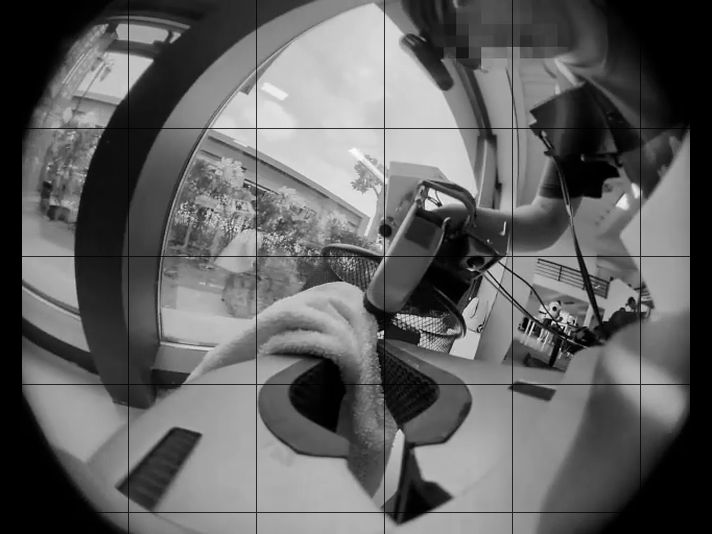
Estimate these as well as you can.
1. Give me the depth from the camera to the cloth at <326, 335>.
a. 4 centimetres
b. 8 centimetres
b
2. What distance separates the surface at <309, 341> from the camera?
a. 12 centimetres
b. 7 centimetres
b
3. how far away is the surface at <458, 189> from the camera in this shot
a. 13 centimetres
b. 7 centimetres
a
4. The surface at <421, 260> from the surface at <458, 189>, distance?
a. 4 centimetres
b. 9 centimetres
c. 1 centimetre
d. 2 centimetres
b
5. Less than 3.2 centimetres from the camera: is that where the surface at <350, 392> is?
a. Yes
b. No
b
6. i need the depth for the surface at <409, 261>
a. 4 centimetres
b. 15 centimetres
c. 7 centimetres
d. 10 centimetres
d
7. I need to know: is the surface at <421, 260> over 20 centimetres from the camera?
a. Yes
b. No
b
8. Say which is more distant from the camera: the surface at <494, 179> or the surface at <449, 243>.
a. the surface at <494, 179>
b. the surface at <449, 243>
a
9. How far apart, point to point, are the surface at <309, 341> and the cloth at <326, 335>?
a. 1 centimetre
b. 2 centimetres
a
